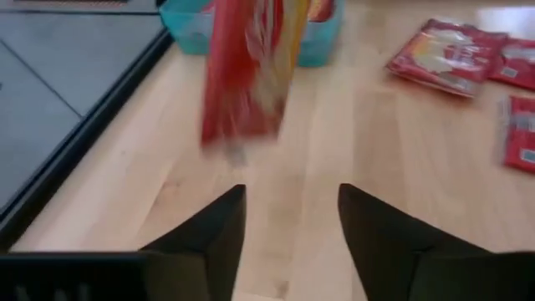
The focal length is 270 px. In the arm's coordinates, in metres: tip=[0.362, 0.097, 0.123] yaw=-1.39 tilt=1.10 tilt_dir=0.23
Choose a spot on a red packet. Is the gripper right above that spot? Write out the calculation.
Red packet: pixel (519, 154)
Going straight down, the gripper lands at: (299, 292)
Gap right in the image: about 0.213 m
Gap up in the image: about 0.108 m
Image right, in the arm's axes = (cos(yaw), sin(yaw)) = (cos(-1.39), sin(-1.39)) = (0.180, -0.984)
Image up, in the arm's axes = (-sin(yaw), cos(yaw)) = (0.984, 0.180)
Move = gap right * image right + gap up * image up = 0.213 * (0.180, -0.984) + 0.108 * (0.984, 0.180) = (0.145, -0.190) m
New position = tip + move = (0.362, 0.097) + (0.145, -0.190) = (0.507, -0.093) m
Distance to move = sqrt(0.145^2 + (-0.190)^2) = 0.239 m
Lined up (within 0.02 m)? 0.239 >= 0.02, so no
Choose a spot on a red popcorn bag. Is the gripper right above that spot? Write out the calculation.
Red popcorn bag: pixel (445, 59)
Going straight down, the gripper lands at: (299, 292)
Gap right in the image: about 0.205 m
Gap up in the image: about 0.259 m
Image right, in the arm's axes = (cos(yaw), sin(yaw)) = (cos(-1.39), sin(-1.39)) = (0.180, -0.984)
Image up, in the arm's axes = (-sin(yaw), cos(yaw)) = (0.984, 0.180)
Move = gap right * image right + gap up * image up = 0.205 * (0.180, -0.984) + 0.259 * (0.984, 0.180) = (0.292, -0.155) m
New position = tip + move = (0.362, 0.097) + (0.292, -0.155) = (0.654, -0.058) m
Distance to move = sqrt(0.292^2 + (-0.155)^2) = 0.331 m
Lined up (within 0.02 m)? 0.331 >= 0.02, so no
